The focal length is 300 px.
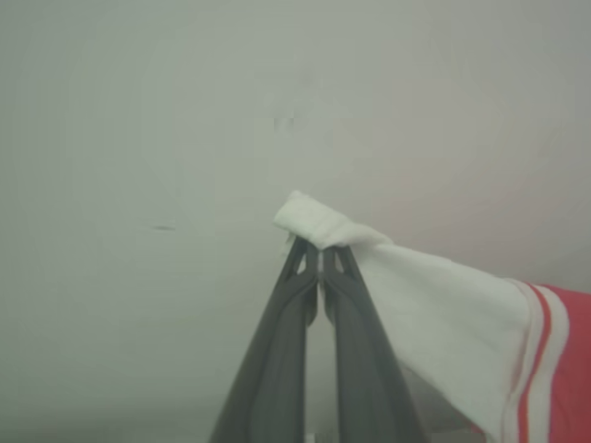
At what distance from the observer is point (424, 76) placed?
0.223 metres

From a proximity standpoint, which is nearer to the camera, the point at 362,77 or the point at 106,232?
the point at 362,77

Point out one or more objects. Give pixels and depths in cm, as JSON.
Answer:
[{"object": "plain pale wall", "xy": [124, 123], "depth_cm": 25.1}]

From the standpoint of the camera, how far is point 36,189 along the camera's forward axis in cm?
28.0

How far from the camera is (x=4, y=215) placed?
11.51 inches

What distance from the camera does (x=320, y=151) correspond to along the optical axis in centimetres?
25.3

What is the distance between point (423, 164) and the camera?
253mm

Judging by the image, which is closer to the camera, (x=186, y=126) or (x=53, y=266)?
(x=186, y=126)

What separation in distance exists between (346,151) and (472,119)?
0.110 meters

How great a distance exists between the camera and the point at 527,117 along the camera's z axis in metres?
0.231

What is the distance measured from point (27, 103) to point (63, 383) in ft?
1.181

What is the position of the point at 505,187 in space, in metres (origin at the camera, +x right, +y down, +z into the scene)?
(0.196, -0.032, 0.258)

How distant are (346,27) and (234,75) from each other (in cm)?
9.1

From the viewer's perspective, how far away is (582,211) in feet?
0.866

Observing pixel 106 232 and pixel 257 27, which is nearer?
pixel 257 27

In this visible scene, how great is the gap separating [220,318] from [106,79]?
25.4 centimetres

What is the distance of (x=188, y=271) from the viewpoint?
320 millimetres

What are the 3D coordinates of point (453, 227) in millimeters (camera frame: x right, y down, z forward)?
(153, 6, 277)
